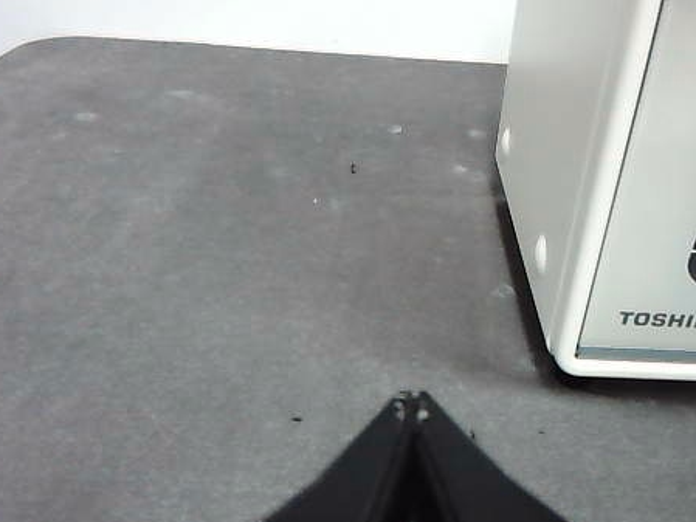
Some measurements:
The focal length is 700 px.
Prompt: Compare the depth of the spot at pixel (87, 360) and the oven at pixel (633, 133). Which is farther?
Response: The spot at pixel (87, 360).

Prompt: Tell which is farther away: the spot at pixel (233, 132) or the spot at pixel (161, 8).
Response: The spot at pixel (161, 8).

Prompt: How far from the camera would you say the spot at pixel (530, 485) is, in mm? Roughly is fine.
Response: Approx. 256 mm.

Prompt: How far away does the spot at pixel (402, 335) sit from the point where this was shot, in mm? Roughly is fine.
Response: Approx. 332 mm.

